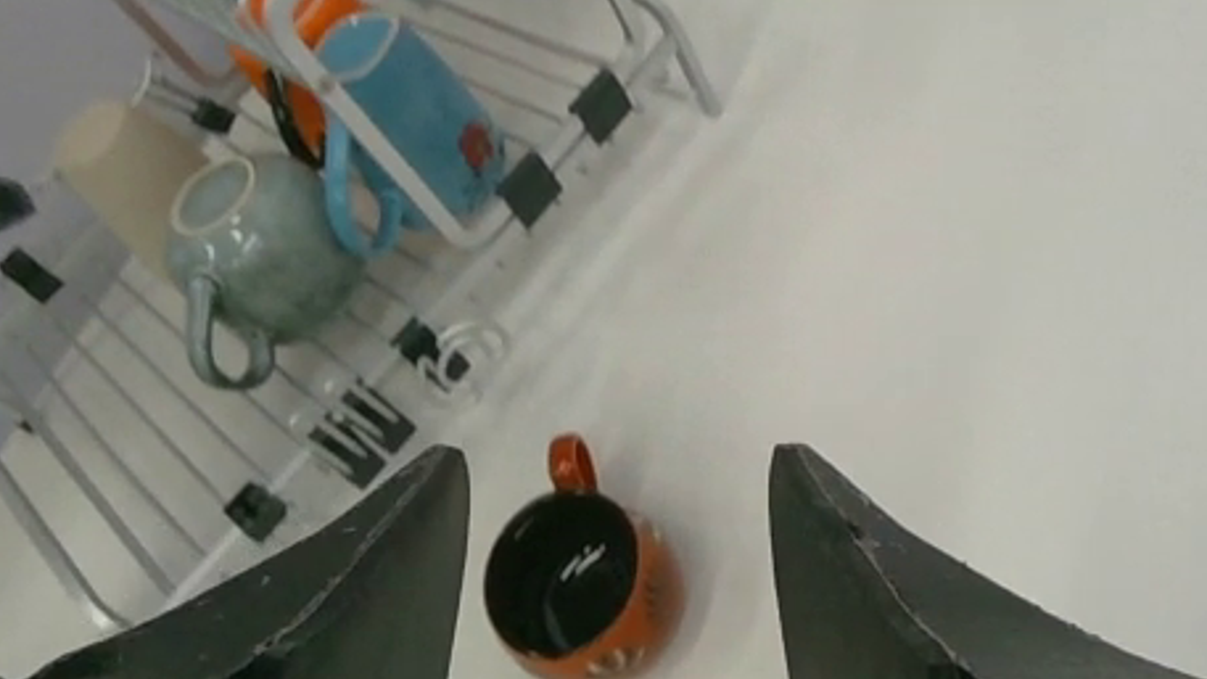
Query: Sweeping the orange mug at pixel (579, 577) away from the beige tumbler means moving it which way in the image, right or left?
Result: right
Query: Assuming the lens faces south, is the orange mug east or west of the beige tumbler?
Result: west
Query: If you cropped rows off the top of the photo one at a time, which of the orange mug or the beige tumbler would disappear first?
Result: the beige tumbler
